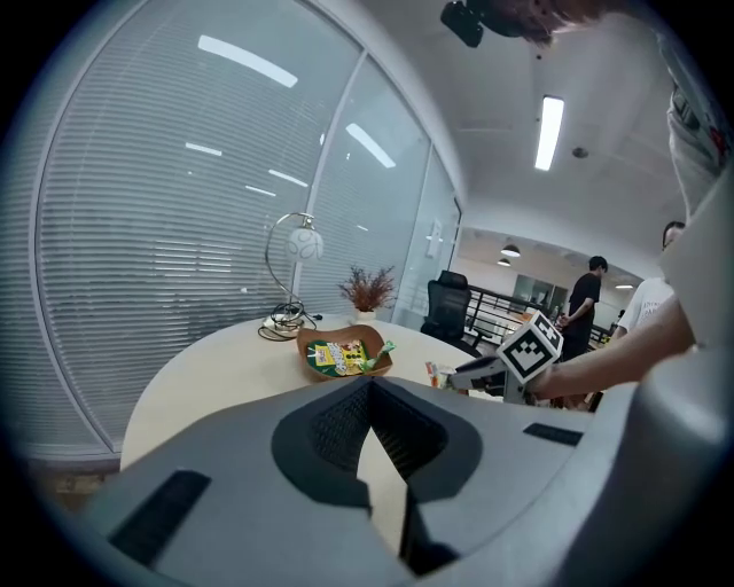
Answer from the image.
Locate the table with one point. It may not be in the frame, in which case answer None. column 247, row 384
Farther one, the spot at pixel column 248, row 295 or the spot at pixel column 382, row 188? The spot at pixel column 382, row 188.
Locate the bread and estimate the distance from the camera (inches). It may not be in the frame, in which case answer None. None
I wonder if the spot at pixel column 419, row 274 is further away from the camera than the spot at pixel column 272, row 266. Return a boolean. True
